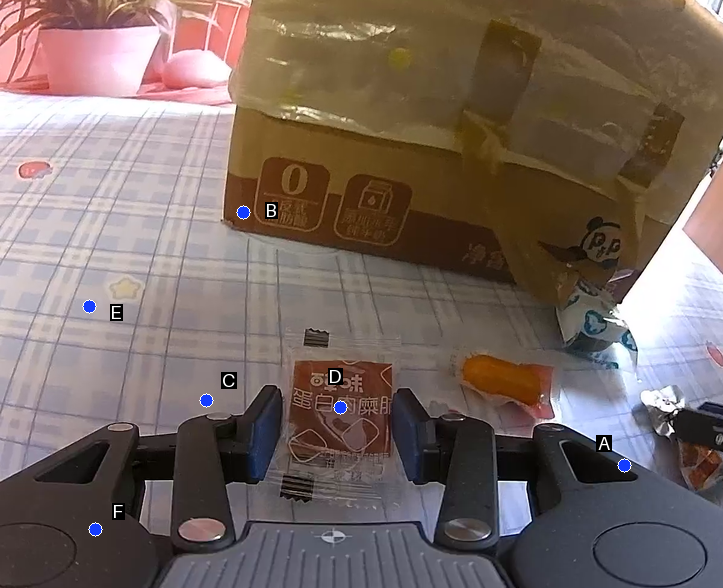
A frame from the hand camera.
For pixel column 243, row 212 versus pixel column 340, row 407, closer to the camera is pixel column 340, row 407.
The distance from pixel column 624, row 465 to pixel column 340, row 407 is 100 millimetres.
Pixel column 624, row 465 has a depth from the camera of 74 millimetres.
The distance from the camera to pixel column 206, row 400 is 169 millimetres.
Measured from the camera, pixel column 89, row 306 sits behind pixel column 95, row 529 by 129 millimetres.
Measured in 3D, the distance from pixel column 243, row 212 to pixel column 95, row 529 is 202 millimetres.
